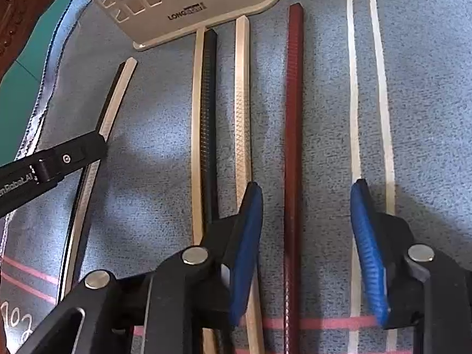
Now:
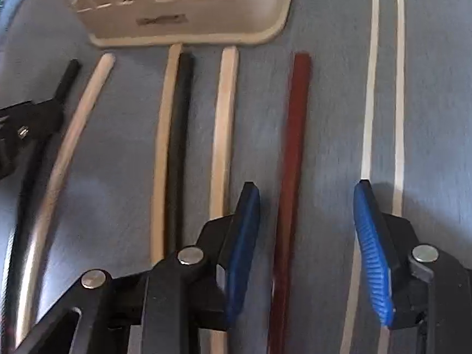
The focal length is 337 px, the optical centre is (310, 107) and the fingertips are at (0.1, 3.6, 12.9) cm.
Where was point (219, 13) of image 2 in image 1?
out of view
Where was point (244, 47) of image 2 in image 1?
[252, 15]
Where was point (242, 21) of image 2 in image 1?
out of view
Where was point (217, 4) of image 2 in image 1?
out of view
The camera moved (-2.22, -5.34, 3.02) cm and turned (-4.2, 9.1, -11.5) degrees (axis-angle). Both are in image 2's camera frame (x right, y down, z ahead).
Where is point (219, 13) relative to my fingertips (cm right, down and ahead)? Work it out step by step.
Match in image 1: out of view, so can't triangulate
Depth ~ 15.8 cm
Right of the camera ~ -4.5 cm
Down from the camera ~ -4.6 cm
Offset = (right, down, depth) - fingertips = (-4.5, -4.6, 15.8) - (0.1, 3.6, 12.9) = (-4.6, -8.2, 2.9) cm
Between the fingers? no
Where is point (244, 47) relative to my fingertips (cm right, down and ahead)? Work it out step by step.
Match in image 1: (252, 15)
Lens distortion: small
With the camera's turn undone = (252, 15) rotated by (4.2, -9.1, 11.5) degrees = (217, -32)
Parallax in y = -32 - 47 = -79 px
Pixels from centre = -32 - 107 = -139 px
Depth = (focal length * move down - pixels from centre * move ahead) / parallax = (337 * (-5.34) - (-139) * 3.02) / (-79) = (-1799.58 - (-419.78)) / (-79) = -1379.8 / (-79) = 17.5 cm
Right of the camera = (x - centre x) * depth / focal length = (244 - 310) * 17.5 / 337 = -3.4 cm
Down from the camera = (y - centre y) * depth / focal length = (47 - 107) * 17.5 / 337 = -3.1 cm
Offset = (right, down, depth) - fingertips = (-3.4, -3.1, 17.5) - (0.1, 3.6, 12.9) = (-3.5, -6.7, 4.6) cm
Between the fingers? no
